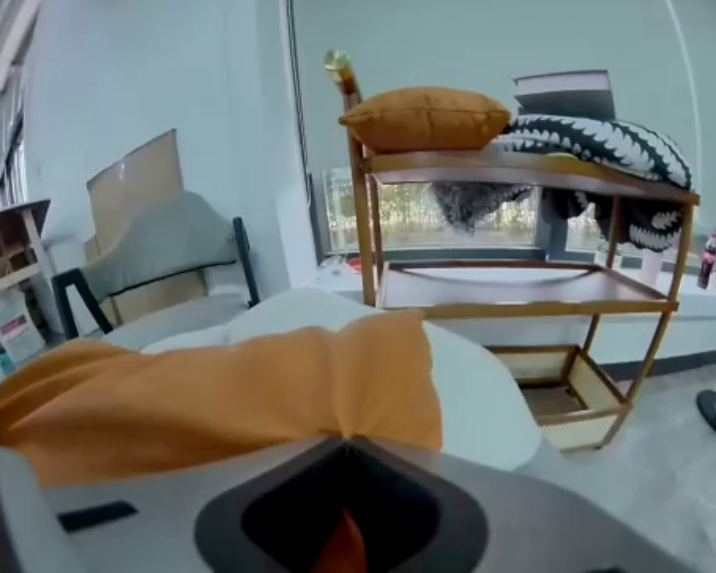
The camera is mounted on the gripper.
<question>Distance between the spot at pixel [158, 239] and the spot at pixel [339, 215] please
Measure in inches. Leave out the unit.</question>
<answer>25.9</answer>
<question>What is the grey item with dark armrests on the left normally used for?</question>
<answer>Sitting on</answer>
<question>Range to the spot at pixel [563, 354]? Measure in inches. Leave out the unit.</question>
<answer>25.7</answer>
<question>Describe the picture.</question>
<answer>A gripper reaches toward an orange cloth-covered item on a white rounded surface, with a grey chair on the left and a wooden shelf cart holding an orange pillow and patterned fabric by a window.</answer>
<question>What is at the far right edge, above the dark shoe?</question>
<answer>A bottle with a red label</answer>
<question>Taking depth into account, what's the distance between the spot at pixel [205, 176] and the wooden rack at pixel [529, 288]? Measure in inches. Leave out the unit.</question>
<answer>37.0</answer>
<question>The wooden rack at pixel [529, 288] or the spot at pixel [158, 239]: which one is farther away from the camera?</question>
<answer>spot at pixel [158, 239]</answer>
